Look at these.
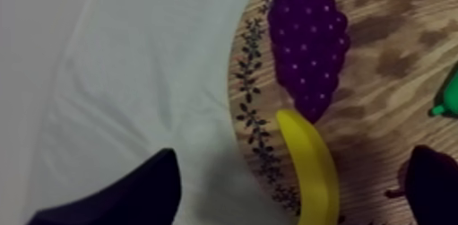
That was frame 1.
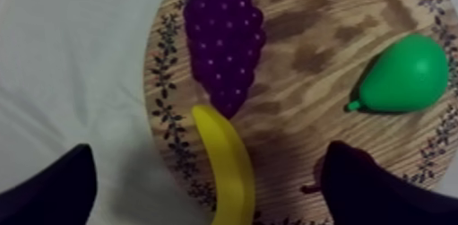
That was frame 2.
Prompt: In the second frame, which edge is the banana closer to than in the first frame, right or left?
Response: Left.

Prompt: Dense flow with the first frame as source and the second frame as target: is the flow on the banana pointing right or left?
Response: Left.

